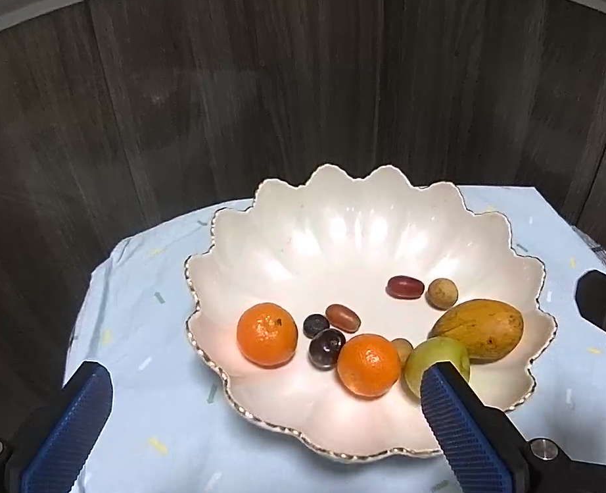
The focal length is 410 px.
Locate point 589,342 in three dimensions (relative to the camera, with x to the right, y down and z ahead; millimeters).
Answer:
(270, 87, 301)

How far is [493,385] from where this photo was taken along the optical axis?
25.3 cm

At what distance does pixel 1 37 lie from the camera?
0.251m

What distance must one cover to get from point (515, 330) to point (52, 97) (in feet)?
1.477

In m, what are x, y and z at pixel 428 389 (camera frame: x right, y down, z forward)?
(0.037, 0.041, 0.109)

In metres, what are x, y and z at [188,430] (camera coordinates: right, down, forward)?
(-0.079, 0.131, 0.258)

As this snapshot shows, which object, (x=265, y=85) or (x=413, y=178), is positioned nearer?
(x=265, y=85)

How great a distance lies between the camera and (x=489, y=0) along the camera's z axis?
16.34 inches

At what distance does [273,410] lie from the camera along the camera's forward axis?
0.248m

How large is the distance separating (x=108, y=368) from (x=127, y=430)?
0.060 m

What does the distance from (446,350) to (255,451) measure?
0.479 ft

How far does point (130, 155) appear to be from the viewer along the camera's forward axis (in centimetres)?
41.3

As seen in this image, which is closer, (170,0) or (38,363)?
(170,0)

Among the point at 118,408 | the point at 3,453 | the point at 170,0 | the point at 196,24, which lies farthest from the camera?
the point at 196,24

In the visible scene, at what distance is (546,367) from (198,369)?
29.0 cm

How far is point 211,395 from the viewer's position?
28.1 centimetres

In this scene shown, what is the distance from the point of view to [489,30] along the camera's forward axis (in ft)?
1.443

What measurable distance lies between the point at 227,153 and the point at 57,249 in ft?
0.801

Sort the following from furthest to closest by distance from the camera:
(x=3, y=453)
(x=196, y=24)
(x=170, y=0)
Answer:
(x=196, y=24), (x=170, y=0), (x=3, y=453)

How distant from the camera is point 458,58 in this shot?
1.639 feet

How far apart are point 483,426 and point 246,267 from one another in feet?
0.906

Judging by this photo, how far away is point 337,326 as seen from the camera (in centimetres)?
31.9

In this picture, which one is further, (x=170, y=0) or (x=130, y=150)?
(x=130, y=150)
